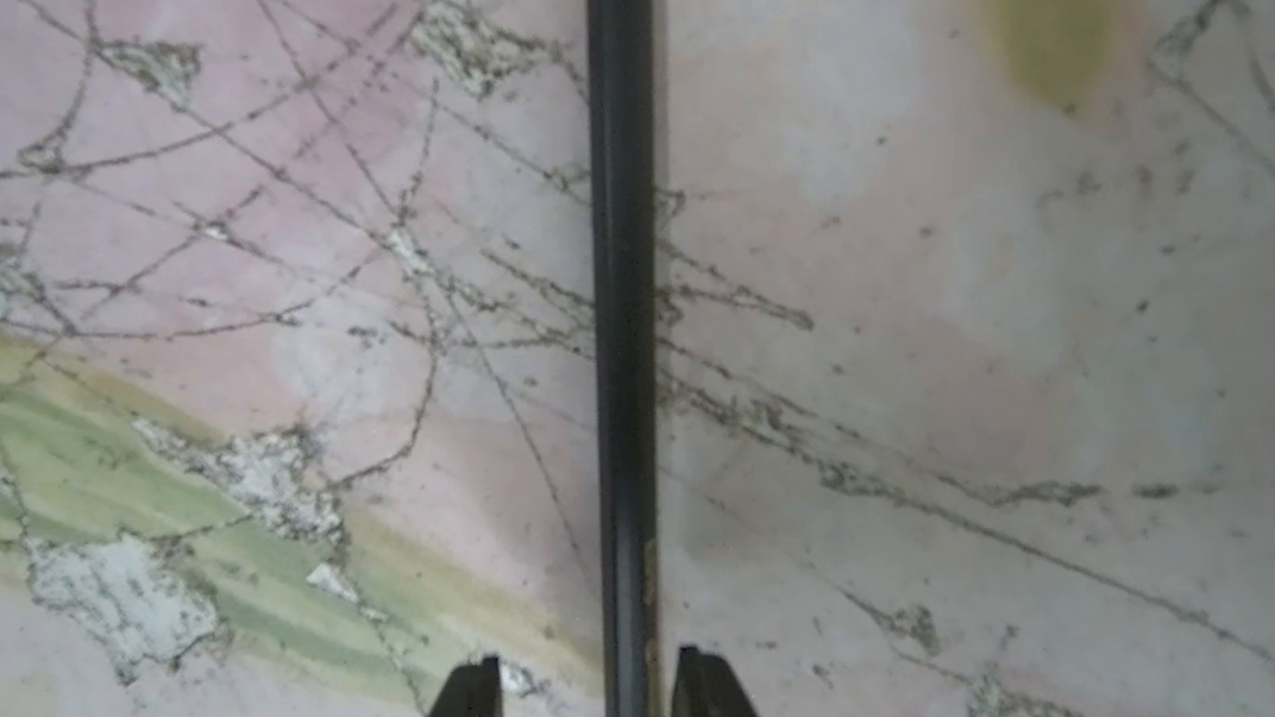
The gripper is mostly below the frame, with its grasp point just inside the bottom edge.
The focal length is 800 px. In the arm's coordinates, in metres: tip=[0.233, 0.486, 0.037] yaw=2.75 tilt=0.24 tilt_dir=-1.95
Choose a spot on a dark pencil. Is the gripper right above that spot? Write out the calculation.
Dark pencil: pixel (621, 170)
Going straight down, the gripper lands at: (585, 601)
Gap right in the picture ≈ 0.004 m
Gap up in the picture ≈ 0.059 m
Picture right, in the arm's axes = (cos(yaw), sin(yaw)) = (cos(2.75), sin(2.75)) = (-0.924, 0.382)
Picture up, in the arm's axes = (-sin(yaw), cos(yaw)) = (-0.382, -0.924)
Move = gap right × picture right + gap up × picture up = 0.004 × (-0.924, 0.382) + 0.059 × (-0.382, -0.924) = (-0.026, -0.053) m
Target = tip + move = (0.233, 0.486) + (-0.026, -0.053) = (0.207, 0.433) m
Distance to move = √((-0.026)² + (-0.053)²) = 0.059 m
Lined up (within 0.02 m)? 0.059 ≥ 0.02, so no
